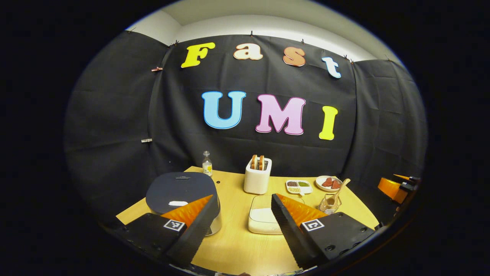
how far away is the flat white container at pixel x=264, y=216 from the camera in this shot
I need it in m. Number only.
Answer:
0.386
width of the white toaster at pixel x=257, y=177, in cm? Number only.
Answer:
12.1
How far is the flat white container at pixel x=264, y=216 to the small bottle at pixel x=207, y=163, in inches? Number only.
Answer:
19.3
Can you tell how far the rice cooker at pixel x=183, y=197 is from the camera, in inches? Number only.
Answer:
10.9
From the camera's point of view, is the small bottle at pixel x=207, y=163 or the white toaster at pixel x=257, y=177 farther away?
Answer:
small bottle
